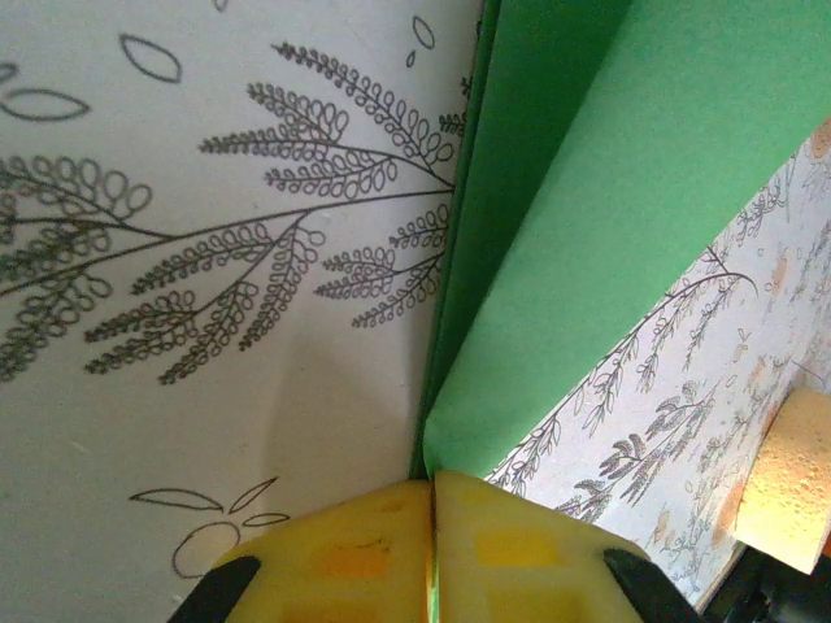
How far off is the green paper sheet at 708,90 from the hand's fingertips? That's about 77 millimeters.
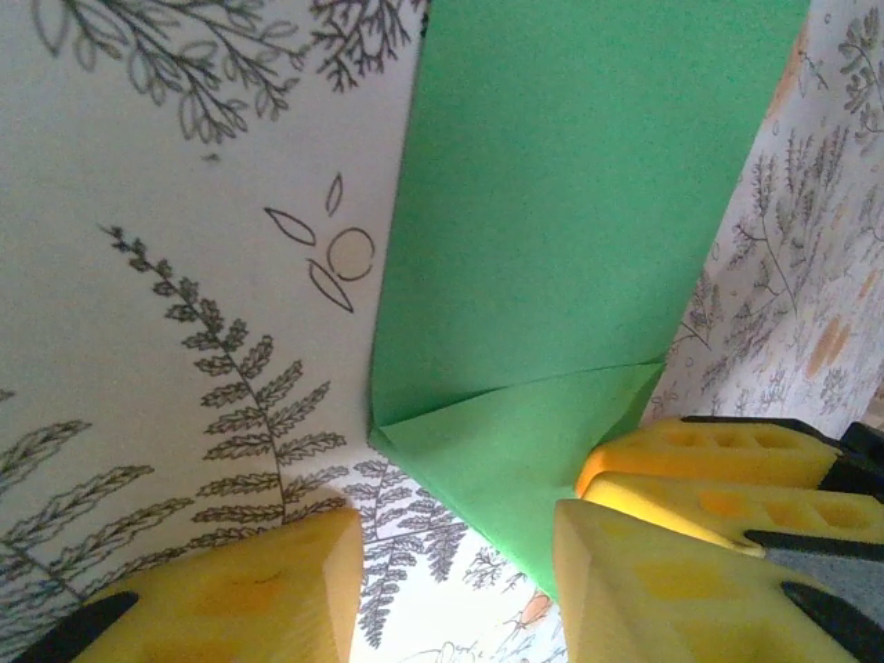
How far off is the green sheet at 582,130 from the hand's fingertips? That's about 73 millimeters.
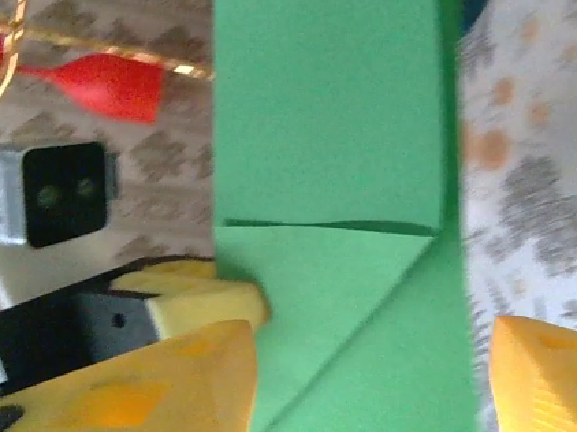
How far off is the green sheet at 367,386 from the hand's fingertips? That's about 101 millimeters.
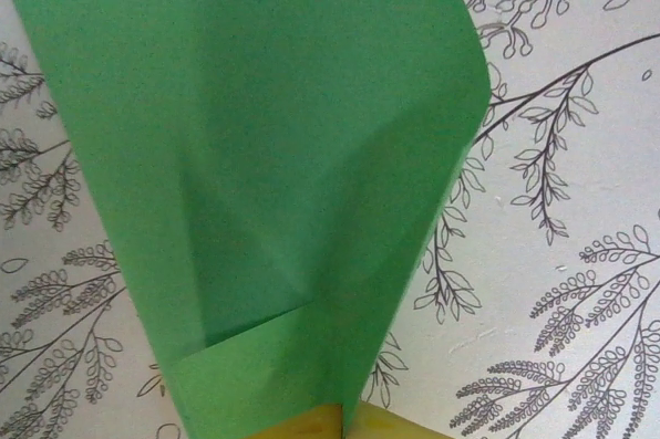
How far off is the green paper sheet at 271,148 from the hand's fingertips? That's about 66 millimeters.
